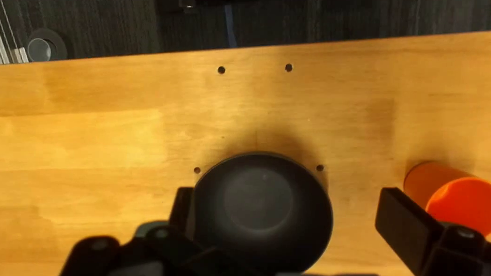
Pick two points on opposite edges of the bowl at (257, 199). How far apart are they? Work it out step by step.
Actual size ≈ 16.9 cm
Opposite edges: (199, 181), (329, 240)
Size in pixels = √((329 - 199)² + (240 - 181)²) = 143 px
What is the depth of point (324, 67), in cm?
40.4
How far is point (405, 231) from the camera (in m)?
0.136
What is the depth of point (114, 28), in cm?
116.1
